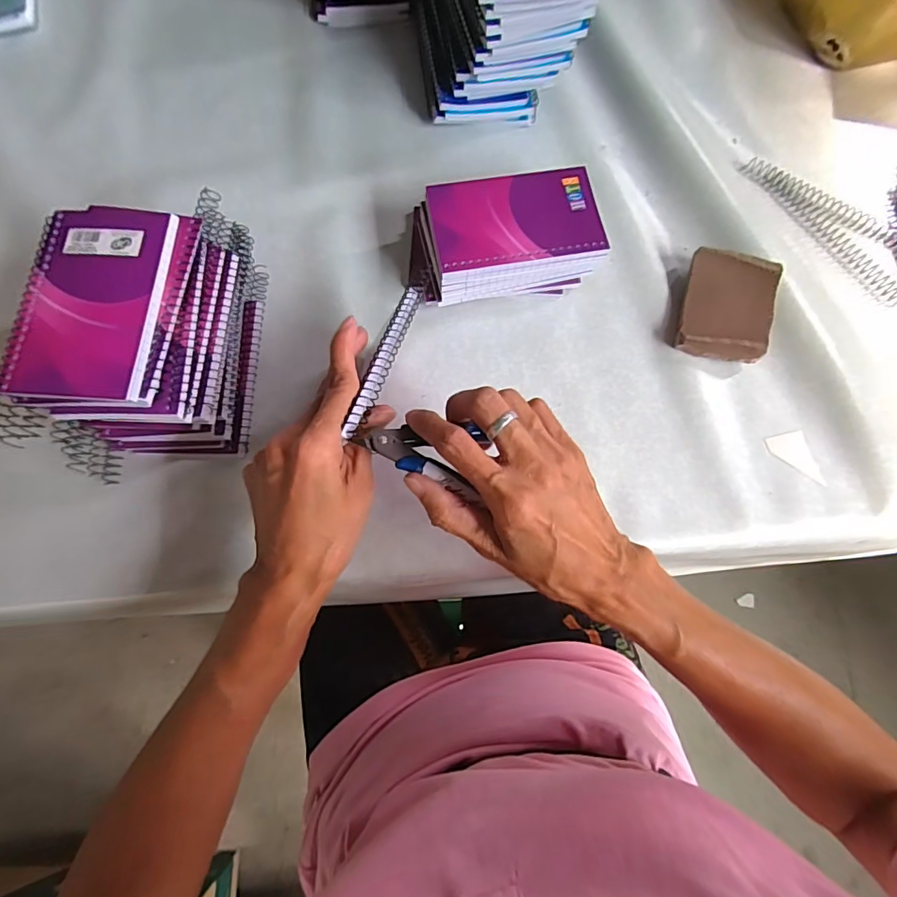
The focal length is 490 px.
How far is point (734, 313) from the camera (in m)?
0.38
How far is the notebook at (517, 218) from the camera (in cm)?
37.5
